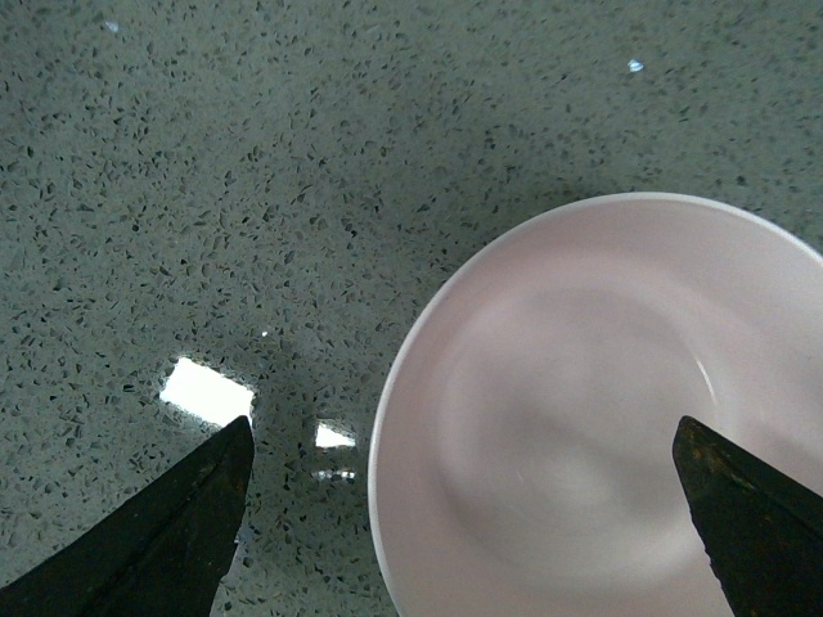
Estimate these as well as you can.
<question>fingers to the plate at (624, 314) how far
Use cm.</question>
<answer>7.6 cm.</answer>
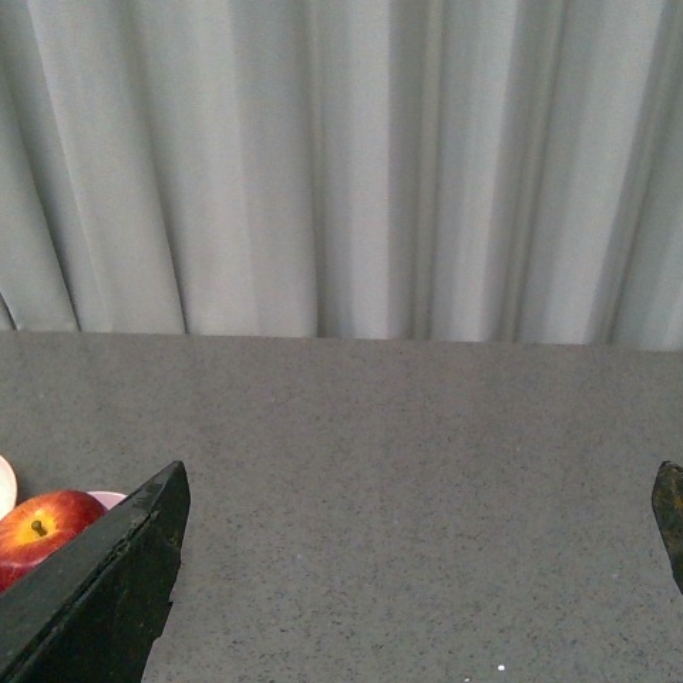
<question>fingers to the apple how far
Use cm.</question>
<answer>33.6 cm.</answer>
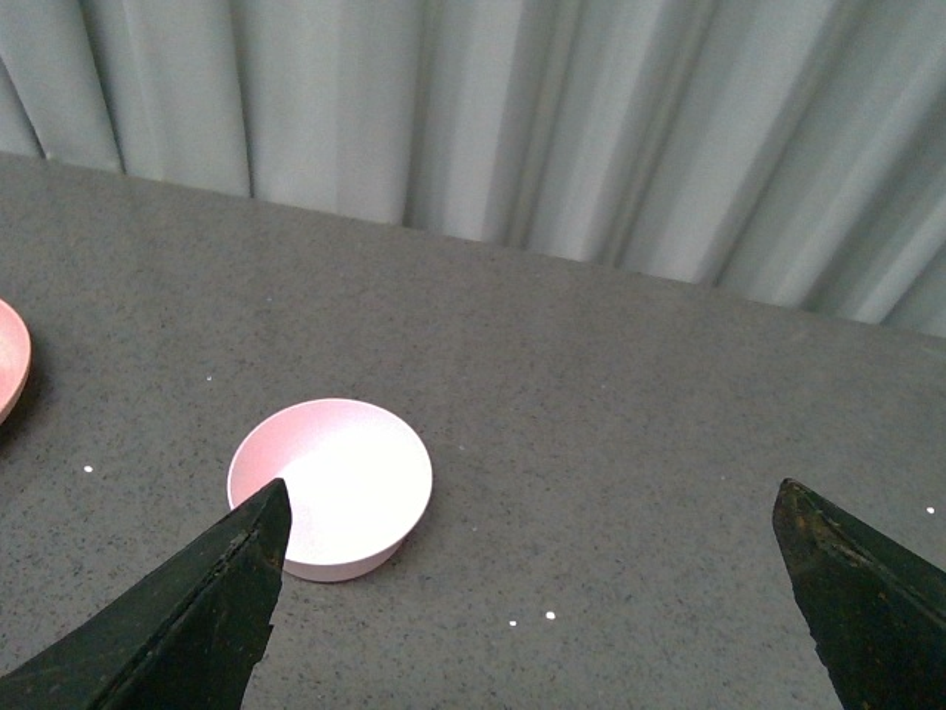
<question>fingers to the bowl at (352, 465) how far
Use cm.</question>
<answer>33.3 cm.</answer>
